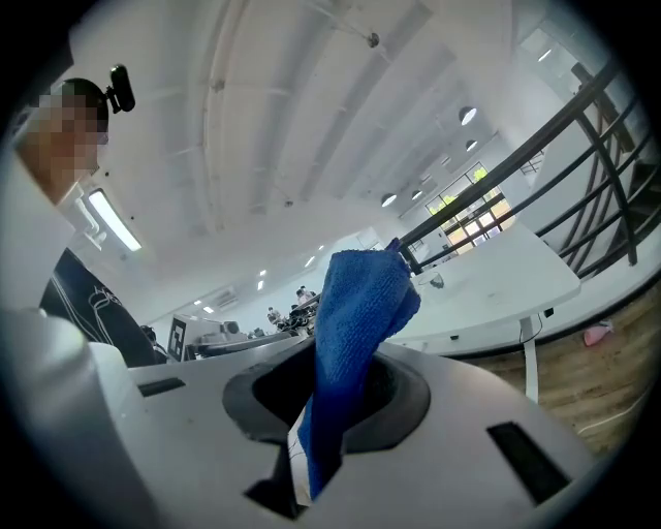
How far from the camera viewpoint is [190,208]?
2233 millimetres

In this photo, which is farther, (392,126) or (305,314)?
(392,126)

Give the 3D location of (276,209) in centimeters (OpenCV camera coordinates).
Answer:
(-153.3, -145.5, 409.6)

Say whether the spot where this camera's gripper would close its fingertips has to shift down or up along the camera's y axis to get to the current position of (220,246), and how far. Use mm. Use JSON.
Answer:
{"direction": "up", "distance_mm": 401}

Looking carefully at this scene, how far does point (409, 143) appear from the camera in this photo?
4115mm

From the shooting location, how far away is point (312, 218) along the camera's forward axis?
4738 millimetres

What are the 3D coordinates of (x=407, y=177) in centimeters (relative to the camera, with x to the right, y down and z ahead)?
(326.6, -361.0, 582.3)

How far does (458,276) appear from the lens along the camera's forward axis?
54.9cm

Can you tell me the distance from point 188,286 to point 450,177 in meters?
9.236

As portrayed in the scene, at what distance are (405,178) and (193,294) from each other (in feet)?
26.616

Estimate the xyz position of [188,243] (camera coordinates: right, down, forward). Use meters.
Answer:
(-3.184, -0.402, 2.747)

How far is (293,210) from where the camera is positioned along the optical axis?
4.430 m

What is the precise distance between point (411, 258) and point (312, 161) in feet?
11.800

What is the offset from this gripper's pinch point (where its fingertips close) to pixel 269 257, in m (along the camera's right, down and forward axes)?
(-1.581, -0.143, 3.711)

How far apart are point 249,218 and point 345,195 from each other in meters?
3.571

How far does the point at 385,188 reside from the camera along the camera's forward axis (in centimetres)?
602.8

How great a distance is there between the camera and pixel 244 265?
3443mm

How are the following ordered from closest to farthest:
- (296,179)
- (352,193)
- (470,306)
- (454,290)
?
1. (470,306)
2. (454,290)
3. (296,179)
4. (352,193)

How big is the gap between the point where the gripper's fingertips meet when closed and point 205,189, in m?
3.277

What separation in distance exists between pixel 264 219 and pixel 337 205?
8.673ft

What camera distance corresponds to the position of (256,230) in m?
3.743

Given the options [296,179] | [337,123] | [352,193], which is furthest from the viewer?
[352,193]

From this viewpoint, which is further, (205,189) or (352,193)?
(352,193)

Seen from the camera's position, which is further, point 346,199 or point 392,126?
point 346,199

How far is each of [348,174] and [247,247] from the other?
3711mm

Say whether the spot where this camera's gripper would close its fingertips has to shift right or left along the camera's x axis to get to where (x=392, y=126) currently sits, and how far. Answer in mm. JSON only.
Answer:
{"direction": "right", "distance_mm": 1725}

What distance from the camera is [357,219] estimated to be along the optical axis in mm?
5915
